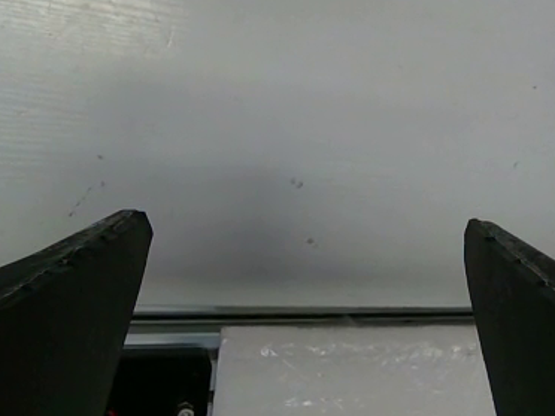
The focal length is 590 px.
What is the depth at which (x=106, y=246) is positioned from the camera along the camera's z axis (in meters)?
0.128

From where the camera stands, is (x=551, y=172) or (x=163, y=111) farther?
(x=551, y=172)

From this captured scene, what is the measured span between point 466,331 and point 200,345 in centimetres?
19.4

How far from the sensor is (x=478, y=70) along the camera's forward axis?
385 mm

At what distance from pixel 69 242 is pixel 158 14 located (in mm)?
236

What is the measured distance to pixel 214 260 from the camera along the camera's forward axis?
375 millimetres

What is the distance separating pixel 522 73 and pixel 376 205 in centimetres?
14.1

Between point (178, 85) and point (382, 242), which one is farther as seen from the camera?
point (382, 242)

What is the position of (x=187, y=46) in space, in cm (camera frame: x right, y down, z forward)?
(-5.2, -9.3, 33.7)

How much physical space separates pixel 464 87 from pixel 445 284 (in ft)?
0.465

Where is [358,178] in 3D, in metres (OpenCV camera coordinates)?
(0.054, -0.020, 0.384)

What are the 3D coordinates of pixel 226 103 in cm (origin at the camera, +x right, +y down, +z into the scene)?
(-3.0, -6.3, 35.1)

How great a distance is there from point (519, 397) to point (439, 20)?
1.029 ft

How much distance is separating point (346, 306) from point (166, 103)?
0.182 m

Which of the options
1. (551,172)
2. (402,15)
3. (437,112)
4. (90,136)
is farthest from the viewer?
(551,172)

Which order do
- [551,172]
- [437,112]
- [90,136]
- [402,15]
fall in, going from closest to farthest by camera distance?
[90,136], [402,15], [437,112], [551,172]

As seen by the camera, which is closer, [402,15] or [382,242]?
[402,15]

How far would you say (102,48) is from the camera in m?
0.327

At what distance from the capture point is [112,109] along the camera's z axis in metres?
0.337

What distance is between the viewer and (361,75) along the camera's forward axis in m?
0.366

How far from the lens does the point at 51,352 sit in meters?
0.106

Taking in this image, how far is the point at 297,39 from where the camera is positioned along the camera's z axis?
0.351 metres

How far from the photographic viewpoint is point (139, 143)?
34.5 cm
